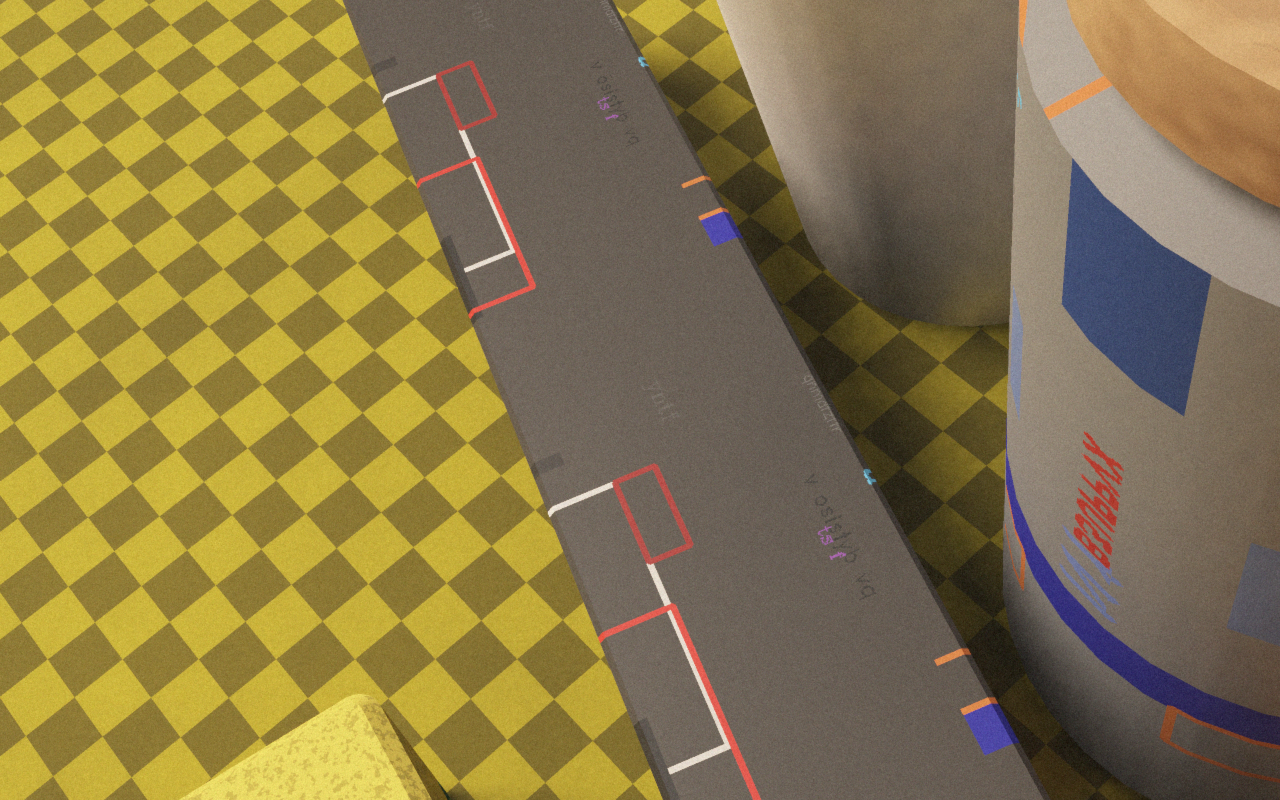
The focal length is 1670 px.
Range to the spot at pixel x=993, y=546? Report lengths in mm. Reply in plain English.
About 239 millimeters from the camera.
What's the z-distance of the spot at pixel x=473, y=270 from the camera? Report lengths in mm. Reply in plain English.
220 millimeters or so.
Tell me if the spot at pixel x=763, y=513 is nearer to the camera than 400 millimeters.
yes
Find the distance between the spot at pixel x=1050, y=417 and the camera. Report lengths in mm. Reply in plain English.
It's about 166 millimeters away.
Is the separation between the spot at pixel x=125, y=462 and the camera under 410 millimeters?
yes
